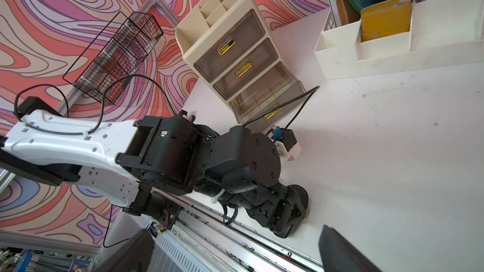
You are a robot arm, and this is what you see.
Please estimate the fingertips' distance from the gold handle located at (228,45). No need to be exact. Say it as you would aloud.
Eighteen inches.

